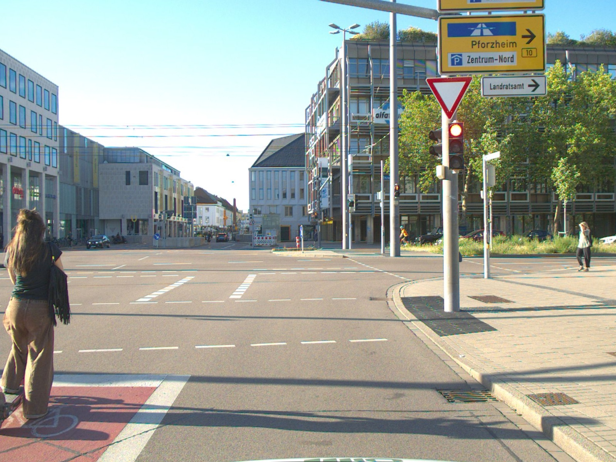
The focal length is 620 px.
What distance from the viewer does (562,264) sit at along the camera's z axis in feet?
79.7

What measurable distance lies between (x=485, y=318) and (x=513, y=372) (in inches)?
154

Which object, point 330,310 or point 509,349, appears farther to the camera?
point 330,310

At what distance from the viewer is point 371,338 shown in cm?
859

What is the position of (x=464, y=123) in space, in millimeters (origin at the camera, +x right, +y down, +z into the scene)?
(14372, -9434, 56726)

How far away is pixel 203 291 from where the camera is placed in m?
14.9

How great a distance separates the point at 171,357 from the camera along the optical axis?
737cm

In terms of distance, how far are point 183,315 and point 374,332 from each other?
3.51 metres

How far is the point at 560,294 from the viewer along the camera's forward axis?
43.7 feet

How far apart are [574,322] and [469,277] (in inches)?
374

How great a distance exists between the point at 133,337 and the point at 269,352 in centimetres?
216

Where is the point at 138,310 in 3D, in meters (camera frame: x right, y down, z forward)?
(-3.09, 1.38, 11.37)

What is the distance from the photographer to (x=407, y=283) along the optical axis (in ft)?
55.2

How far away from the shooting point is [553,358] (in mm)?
7068

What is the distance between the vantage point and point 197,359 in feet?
23.9

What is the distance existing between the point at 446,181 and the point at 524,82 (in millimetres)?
58390

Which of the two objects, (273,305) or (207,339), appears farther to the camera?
(273,305)

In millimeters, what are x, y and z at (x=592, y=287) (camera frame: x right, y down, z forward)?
(6752, 1277, 14613)

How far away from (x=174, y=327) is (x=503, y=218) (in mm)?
63829

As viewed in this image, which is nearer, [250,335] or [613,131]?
[250,335]

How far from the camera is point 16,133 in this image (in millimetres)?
73177

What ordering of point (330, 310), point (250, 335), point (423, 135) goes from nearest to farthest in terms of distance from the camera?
point (250, 335)
point (330, 310)
point (423, 135)

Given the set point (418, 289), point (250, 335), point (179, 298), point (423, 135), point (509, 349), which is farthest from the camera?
point (423, 135)
